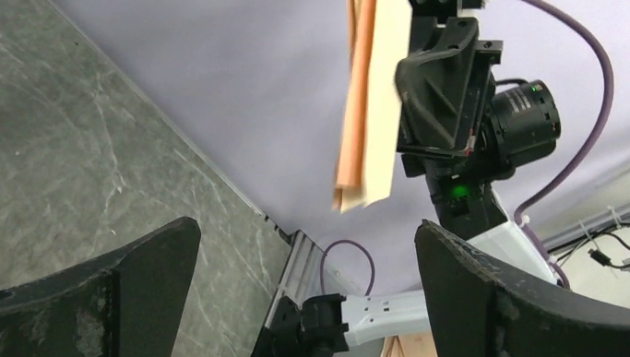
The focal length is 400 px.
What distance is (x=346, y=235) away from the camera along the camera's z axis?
0.894 meters

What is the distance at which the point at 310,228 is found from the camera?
0.903 meters

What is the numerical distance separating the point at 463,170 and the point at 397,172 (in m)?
0.419

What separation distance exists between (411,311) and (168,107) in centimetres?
59.8

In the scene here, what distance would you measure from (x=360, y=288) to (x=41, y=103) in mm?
737

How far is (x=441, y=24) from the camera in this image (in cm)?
32.1

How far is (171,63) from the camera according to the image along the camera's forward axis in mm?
765

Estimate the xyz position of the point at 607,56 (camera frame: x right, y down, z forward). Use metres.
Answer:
(0.481, -0.200, 0.640)

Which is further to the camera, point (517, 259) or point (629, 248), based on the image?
point (629, 248)

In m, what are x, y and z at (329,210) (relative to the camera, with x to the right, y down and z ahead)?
(0.033, 0.070, 0.868)

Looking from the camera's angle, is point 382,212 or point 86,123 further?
point 382,212

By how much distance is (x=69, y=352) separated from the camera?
2.94 inches

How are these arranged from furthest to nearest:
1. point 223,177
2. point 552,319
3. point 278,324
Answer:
point 223,177, point 278,324, point 552,319

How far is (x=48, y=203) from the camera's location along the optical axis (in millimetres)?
511

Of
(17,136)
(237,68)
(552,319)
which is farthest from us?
(237,68)

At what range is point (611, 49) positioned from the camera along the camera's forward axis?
2.177ft

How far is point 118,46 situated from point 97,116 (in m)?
0.199

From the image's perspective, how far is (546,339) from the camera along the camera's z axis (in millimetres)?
63

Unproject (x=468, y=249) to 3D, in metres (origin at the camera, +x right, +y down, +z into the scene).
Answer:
(0.043, 0.020, 0.110)

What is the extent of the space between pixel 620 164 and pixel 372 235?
0.511 metres

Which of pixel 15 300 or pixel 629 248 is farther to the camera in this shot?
pixel 629 248

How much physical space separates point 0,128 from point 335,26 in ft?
1.671

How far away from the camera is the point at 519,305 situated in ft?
0.238
